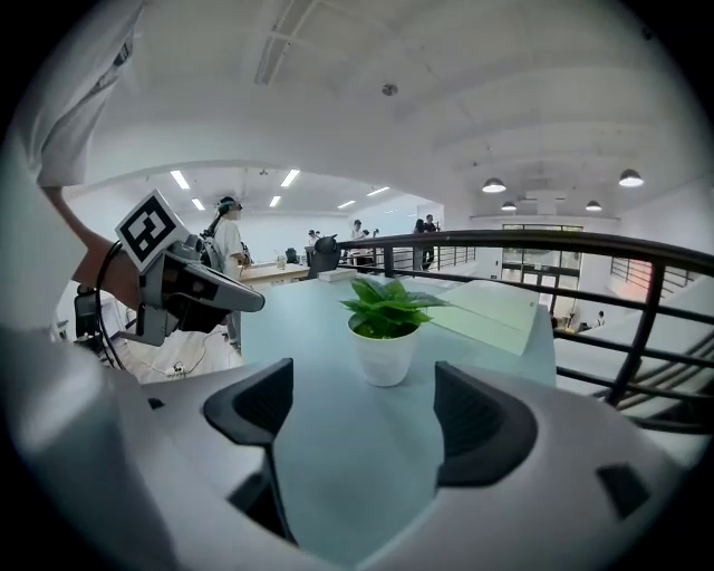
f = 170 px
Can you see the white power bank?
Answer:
no
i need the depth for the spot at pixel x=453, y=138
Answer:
roughly 2.969 meters
